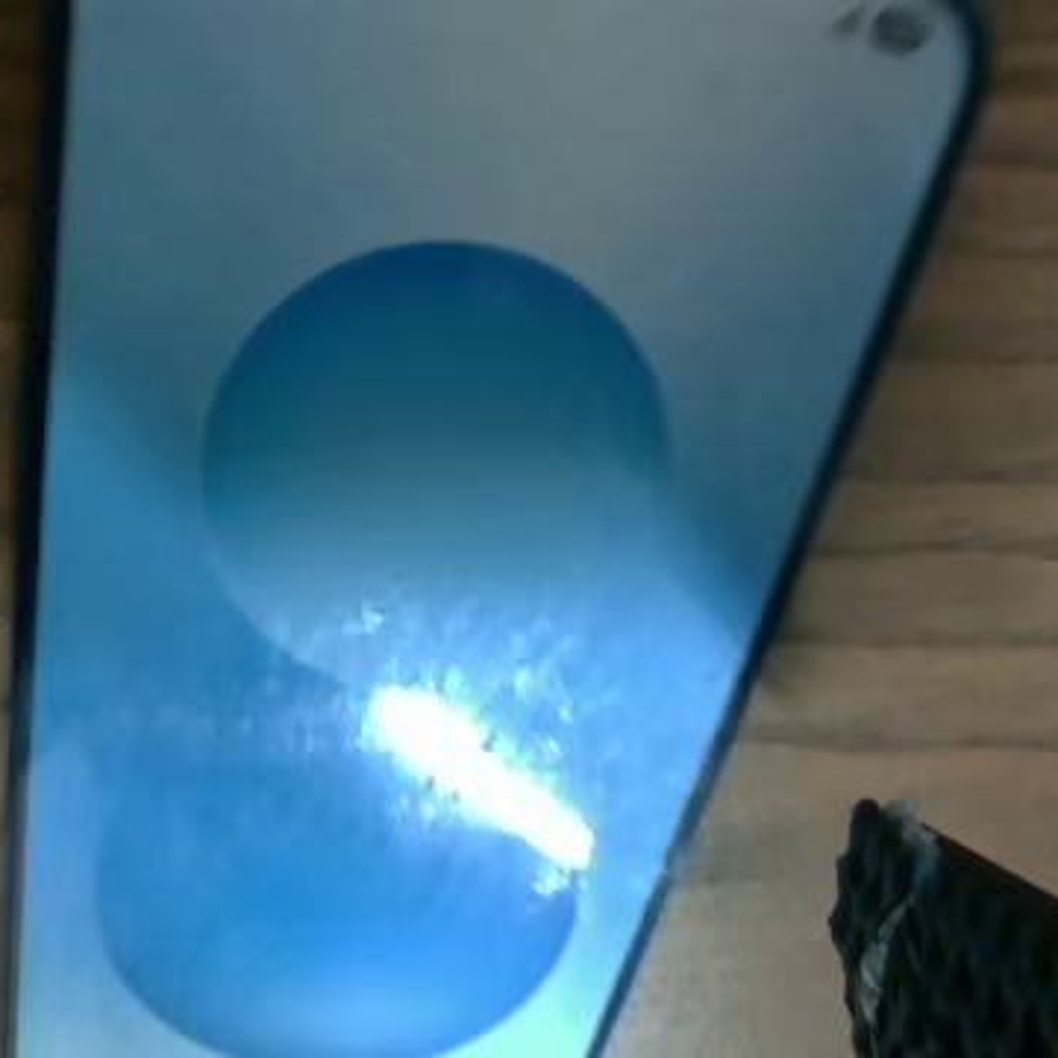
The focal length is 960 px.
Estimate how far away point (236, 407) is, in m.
0.091
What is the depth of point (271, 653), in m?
0.102
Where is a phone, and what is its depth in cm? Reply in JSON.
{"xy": [480, 248], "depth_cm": 8.7}
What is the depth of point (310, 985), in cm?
12.1
